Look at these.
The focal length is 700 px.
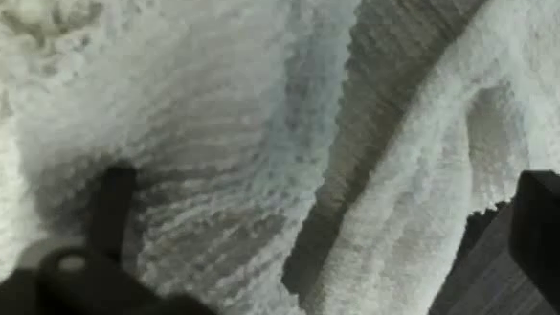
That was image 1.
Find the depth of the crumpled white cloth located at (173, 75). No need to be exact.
Approx. 15 centimetres.
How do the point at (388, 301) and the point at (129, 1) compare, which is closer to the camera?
The point at (129, 1).
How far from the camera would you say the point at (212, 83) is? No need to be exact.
Approx. 15 centimetres.
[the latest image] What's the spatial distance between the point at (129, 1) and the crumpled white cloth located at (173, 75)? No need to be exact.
Approx. 2 centimetres.
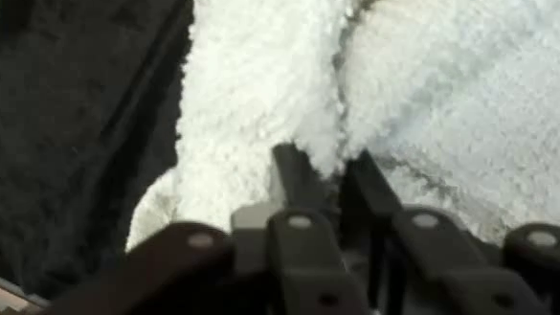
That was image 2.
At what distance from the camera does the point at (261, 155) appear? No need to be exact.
Approx. 16 centimetres.
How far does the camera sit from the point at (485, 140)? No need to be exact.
Approx. 18 centimetres.
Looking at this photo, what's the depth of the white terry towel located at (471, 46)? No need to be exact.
Approx. 16 centimetres.
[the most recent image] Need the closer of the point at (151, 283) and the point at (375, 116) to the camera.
The point at (151, 283).
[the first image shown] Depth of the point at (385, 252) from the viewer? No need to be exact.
Approx. 22 centimetres.
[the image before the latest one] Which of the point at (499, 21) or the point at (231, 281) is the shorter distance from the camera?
The point at (231, 281).
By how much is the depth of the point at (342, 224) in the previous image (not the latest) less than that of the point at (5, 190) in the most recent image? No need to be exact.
9 centimetres.
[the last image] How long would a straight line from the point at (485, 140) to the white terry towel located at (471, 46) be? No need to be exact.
Approx. 3 centimetres.
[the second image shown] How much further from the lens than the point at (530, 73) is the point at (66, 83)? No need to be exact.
Approx. 11 centimetres.
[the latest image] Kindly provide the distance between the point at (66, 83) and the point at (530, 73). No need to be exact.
Approx. 18 centimetres.
